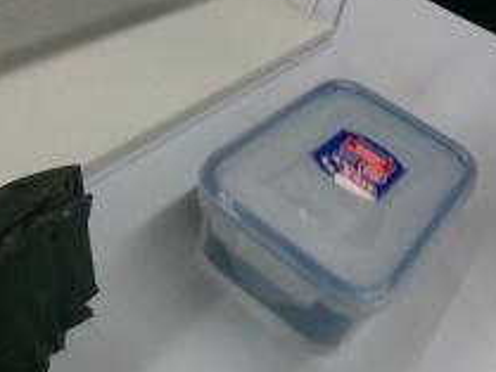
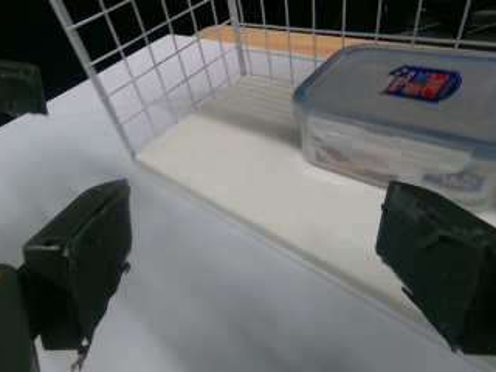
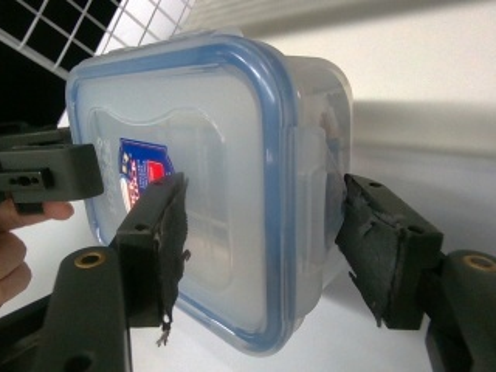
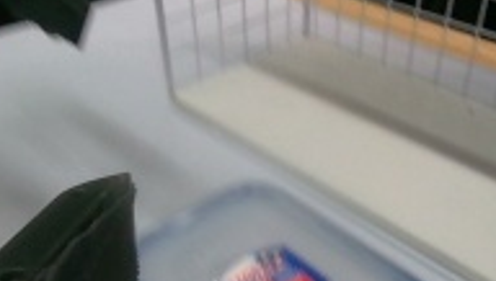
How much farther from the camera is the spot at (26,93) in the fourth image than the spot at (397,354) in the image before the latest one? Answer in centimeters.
33.0 centimetres

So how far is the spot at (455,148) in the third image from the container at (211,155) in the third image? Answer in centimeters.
11.8 centimetres

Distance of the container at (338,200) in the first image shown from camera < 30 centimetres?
Yes

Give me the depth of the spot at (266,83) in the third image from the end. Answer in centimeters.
34.1 centimetres

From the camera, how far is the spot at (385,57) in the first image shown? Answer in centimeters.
40.4 centimetres

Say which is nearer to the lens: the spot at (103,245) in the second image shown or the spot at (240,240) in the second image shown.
The spot at (103,245) in the second image shown

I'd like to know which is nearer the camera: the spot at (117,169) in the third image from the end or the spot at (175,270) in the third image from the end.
The spot at (175,270) in the third image from the end

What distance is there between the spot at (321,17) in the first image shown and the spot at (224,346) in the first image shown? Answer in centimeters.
28.3 centimetres

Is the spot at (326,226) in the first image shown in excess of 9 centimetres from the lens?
Yes

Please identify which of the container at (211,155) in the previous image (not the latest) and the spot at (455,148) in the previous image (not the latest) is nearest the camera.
The container at (211,155) in the previous image (not the latest)

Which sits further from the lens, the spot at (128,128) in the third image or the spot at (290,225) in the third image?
The spot at (128,128) in the third image

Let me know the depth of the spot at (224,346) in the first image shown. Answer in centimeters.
21.1 centimetres

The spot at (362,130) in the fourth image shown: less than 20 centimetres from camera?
No

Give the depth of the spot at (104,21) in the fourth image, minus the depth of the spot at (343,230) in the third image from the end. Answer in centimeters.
40.1 centimetres

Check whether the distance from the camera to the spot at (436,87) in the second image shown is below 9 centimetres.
No

